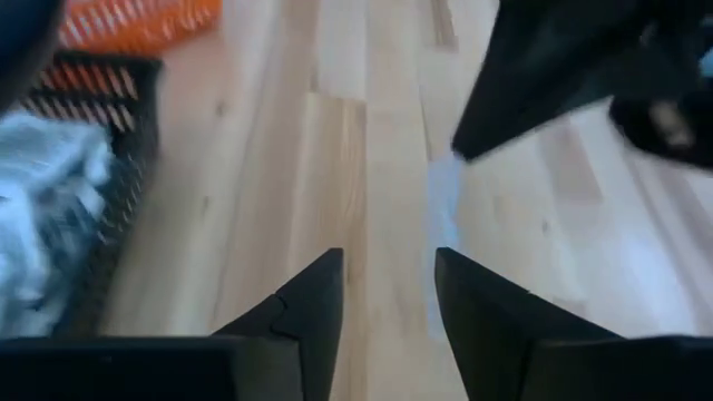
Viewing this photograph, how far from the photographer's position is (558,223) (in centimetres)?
24.9

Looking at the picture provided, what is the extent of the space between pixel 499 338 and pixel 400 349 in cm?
13.0

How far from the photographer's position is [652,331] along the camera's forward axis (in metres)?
0.218

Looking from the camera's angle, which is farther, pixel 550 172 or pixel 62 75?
pixel 550 172

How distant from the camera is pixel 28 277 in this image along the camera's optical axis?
156mm

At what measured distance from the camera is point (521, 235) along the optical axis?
0.238 m

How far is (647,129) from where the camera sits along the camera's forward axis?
166 mm

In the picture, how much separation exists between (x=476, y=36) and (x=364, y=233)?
0.257 metres

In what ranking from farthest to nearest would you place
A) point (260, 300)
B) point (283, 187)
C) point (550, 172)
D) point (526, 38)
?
point (550, 172) → point (283, 187) → point (260, 300) → point (526, 38)

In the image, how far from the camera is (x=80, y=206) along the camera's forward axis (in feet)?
0.586

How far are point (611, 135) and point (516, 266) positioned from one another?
6.96 inches

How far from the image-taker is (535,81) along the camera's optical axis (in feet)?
0.472

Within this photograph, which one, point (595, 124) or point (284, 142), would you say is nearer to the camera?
point (284, 142)

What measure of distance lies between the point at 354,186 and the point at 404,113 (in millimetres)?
84

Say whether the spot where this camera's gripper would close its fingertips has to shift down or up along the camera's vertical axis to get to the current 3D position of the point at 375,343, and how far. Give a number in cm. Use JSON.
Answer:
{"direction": "down", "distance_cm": 5.3}

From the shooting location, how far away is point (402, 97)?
290mm

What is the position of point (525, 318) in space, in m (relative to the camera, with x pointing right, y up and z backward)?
(0.030, -0.020, -0.064)

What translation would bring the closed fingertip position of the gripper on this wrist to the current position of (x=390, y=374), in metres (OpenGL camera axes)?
(0.006, -0.067, -0.071)

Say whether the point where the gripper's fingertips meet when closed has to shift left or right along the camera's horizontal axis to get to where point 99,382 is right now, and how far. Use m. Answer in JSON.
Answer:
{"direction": "left", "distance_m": 0.036}

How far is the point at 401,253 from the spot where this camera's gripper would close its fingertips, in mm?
109

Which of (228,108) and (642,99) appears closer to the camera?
(642,99)

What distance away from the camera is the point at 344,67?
0.297m

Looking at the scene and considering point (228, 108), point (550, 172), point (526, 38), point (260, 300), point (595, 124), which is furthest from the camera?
point (595, 124)

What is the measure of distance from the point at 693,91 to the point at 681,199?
194 millimetres

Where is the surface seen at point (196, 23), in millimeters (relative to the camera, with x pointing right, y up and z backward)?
(-126, 140, -277)

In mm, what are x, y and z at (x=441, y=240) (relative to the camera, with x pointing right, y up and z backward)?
(52, -23, -227)

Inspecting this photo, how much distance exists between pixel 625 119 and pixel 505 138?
6.6 centimetres
